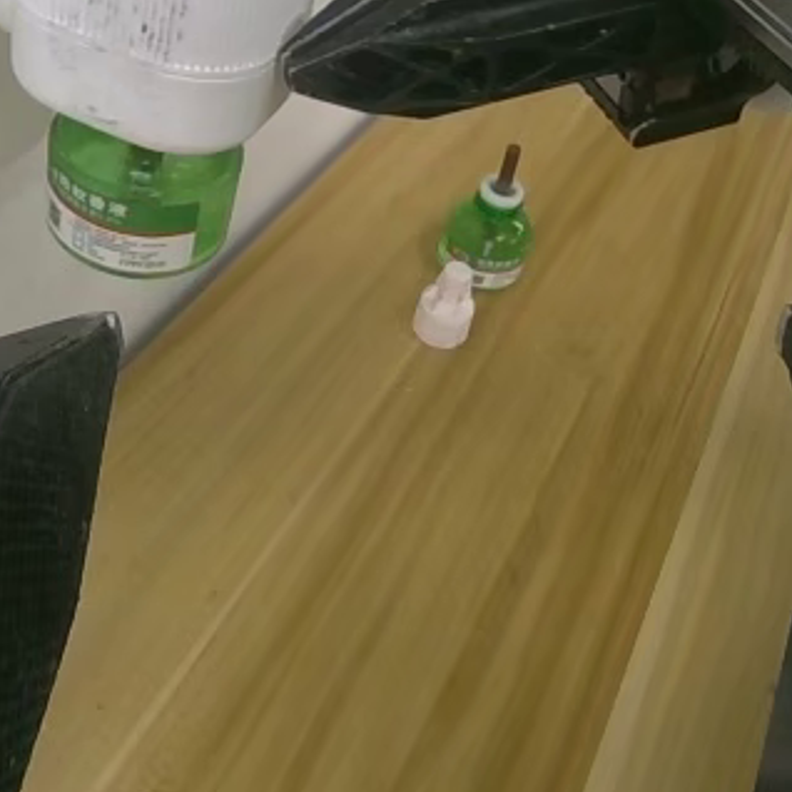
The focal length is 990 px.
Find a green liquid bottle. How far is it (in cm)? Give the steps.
Position in the image: (140, 195)
Endpoints: (49, 188), (231, 220)
Apparent size = √((231 - 49)² + (220 - 188)²) = 185 px
Physical size ≈ 4.1 cm
Distance from the camera = focal length · physical size / apparent size = 990 · 4.1 / 185 = 21.9 cm
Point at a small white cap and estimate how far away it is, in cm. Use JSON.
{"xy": [444, 310], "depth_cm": 46.0}
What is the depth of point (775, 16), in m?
0.18
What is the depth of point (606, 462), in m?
0.43
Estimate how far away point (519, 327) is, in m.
0.48
